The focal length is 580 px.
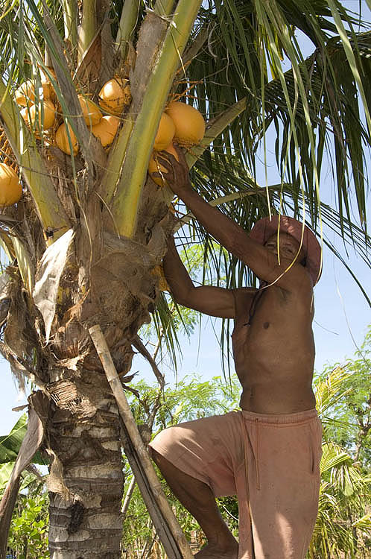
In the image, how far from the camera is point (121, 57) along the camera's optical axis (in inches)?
100.0

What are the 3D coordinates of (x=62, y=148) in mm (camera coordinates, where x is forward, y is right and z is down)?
(2328, -488, -521)

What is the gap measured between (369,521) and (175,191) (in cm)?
558

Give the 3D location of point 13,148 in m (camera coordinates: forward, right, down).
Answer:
(2.29, -0.67, -0.51)

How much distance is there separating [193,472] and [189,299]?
90 centimetres

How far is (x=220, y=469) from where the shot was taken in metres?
2.62

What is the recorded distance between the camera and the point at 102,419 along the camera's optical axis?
2242 mm

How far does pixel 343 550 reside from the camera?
631 centimetres

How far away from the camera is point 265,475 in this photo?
2.47m

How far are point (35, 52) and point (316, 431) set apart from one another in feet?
6.31

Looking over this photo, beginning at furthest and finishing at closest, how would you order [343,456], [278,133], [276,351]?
[343,456], [278,133], [276,351]

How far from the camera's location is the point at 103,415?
224cm

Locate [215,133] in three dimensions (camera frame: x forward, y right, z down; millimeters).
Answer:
(2924, 151, -732)

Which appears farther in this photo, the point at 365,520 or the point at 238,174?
the point at 365,520

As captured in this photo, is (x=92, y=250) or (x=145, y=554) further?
(x=145, y=554)

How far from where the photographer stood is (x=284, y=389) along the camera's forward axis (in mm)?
2617

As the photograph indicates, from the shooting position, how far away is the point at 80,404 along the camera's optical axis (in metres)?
2.21

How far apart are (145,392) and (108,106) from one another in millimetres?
6658

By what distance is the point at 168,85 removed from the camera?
7.39 feet

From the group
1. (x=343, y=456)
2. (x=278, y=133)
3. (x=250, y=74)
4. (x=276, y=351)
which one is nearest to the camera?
(x=250, y=74)

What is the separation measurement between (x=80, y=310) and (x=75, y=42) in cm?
120

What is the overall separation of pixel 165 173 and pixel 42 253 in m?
0.60

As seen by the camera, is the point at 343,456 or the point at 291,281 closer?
the point at 291,281
